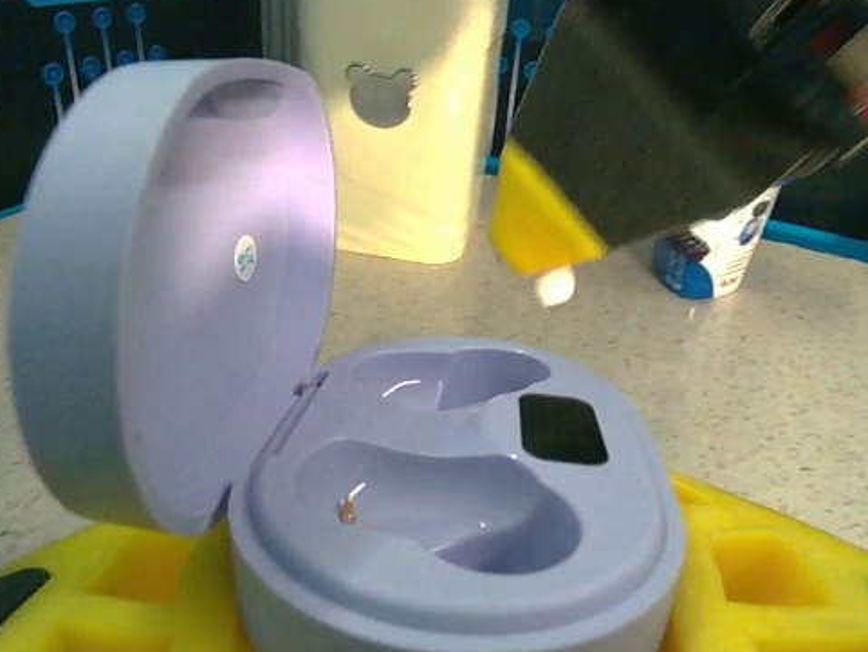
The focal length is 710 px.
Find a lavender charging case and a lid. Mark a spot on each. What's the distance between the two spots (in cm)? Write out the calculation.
Lavender charging case: at (452, 508), depth ≈ 6.2 cm
Lid: at (174, 270), depth ≈ 6.8 cm
Gap in the image plane ≈ 3.4 cm
Depth gap = 6.8 - 6.2 = 0.6 cm
Total distance = sqrt(gap in the image plane^2 + depth gap^2) = sqrt(3.4^2 + 0.6^2) = 3.5 cm
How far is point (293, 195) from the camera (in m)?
0.091
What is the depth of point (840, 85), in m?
0.121
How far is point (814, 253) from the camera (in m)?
0.568
